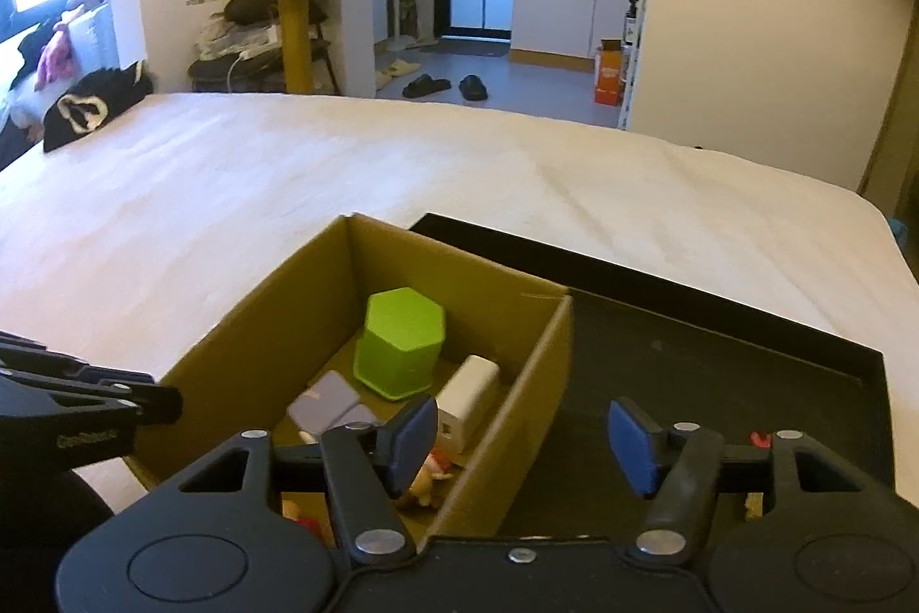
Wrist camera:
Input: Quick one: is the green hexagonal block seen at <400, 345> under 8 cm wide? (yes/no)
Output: yes
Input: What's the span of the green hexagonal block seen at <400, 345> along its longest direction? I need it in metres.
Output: 0.069 m, roughly.
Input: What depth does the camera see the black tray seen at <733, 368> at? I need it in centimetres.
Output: Maybe 33.0 cm.
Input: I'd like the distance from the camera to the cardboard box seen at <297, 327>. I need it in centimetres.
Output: About 26.3 cm from the camera.
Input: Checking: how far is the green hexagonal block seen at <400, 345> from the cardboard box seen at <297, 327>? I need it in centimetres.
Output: Approximately 6.8 cm.
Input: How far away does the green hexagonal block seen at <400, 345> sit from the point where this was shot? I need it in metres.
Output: Around 0.256 m.
